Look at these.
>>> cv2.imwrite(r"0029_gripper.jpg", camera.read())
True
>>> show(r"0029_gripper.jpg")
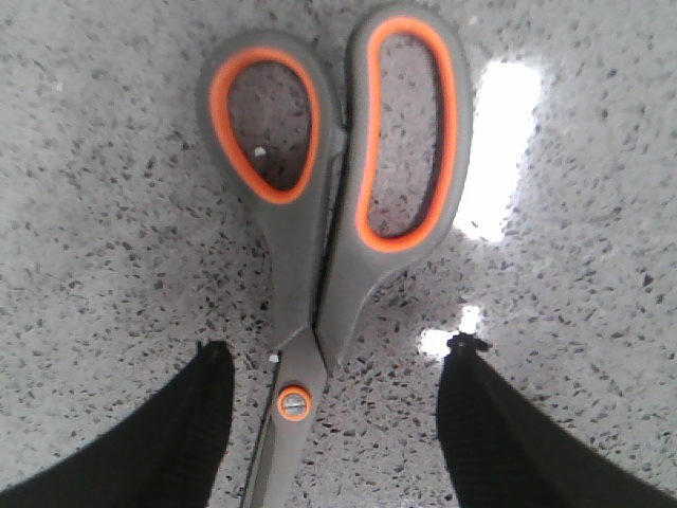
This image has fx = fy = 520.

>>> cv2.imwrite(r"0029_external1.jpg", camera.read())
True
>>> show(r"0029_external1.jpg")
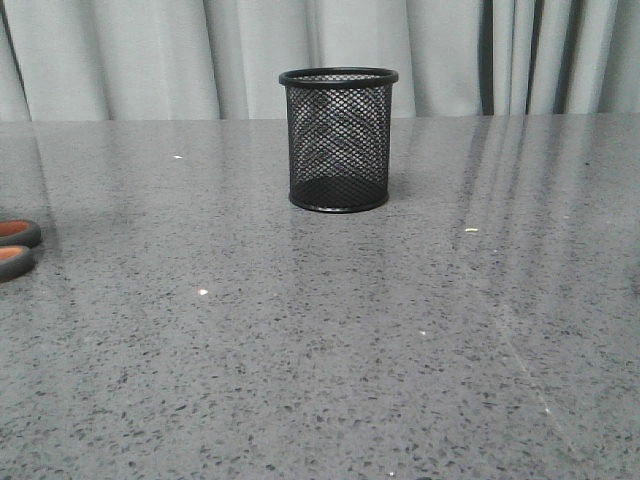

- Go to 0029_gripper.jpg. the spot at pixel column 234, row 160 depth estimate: 5.9 inches
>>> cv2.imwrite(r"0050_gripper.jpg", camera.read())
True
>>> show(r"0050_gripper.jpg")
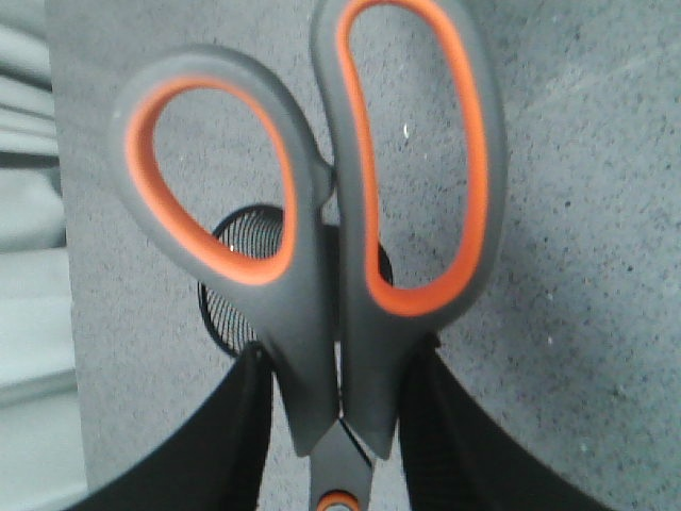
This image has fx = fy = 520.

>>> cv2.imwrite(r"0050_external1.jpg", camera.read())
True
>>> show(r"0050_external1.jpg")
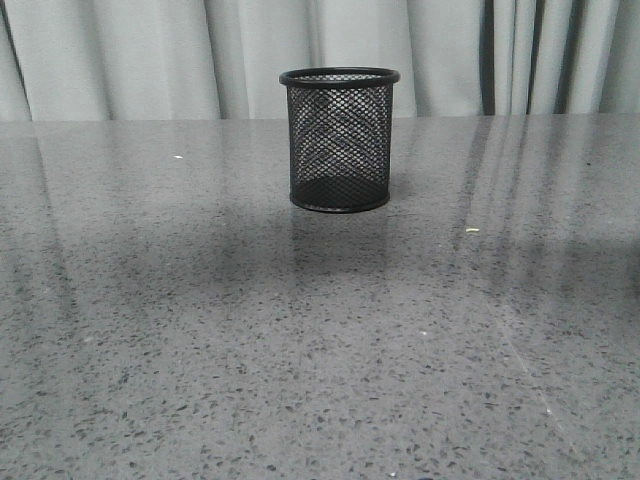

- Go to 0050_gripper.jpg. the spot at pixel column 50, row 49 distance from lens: 24.3 inches
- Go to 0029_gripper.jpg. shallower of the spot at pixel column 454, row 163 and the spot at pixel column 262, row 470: the spot at pixel column 454, row 163
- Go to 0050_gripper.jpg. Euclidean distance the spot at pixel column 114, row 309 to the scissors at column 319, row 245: 18.3 inches
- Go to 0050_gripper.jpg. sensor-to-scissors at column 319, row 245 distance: 4.1 inches
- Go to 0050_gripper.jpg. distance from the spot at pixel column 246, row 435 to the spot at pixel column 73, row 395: 21.1 inches
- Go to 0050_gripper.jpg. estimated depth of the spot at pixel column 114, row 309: 20.1 inches
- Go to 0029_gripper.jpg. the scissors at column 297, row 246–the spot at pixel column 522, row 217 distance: 2.7 inches
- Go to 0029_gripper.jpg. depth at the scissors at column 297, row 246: 6.0 inches
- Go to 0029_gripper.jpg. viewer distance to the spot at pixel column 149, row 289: 6.6 inches
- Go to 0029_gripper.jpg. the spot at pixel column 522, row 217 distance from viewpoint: 6.2 inches
